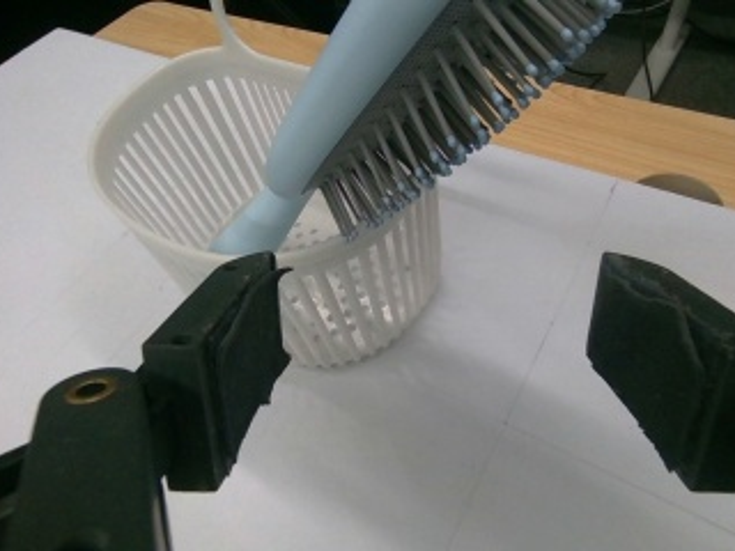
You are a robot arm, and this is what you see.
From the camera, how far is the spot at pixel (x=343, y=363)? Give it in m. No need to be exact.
0.22 m.
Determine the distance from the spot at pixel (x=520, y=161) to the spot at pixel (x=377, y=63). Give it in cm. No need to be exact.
21 cm.
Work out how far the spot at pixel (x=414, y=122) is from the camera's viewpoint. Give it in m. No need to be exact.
0.11 m.
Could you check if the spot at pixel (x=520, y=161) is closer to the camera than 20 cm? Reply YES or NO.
NO.
